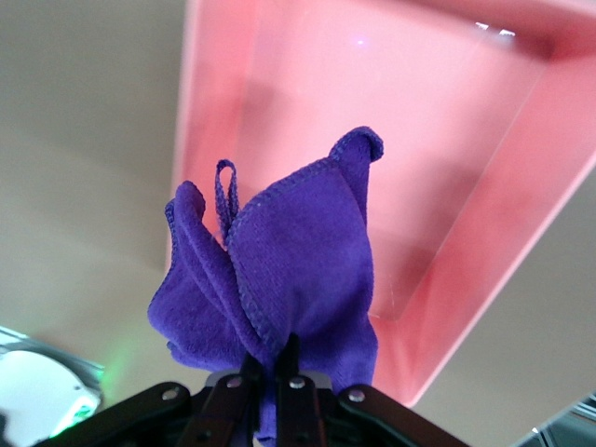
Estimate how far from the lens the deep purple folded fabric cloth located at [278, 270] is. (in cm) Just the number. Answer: 15.7
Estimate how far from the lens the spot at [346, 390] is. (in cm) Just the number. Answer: 11.2
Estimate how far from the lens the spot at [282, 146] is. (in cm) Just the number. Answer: 32.6
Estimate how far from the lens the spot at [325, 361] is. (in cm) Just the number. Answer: 17.0
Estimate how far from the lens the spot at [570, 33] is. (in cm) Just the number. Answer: 22.9
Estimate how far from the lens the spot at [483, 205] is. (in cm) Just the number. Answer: 30.3
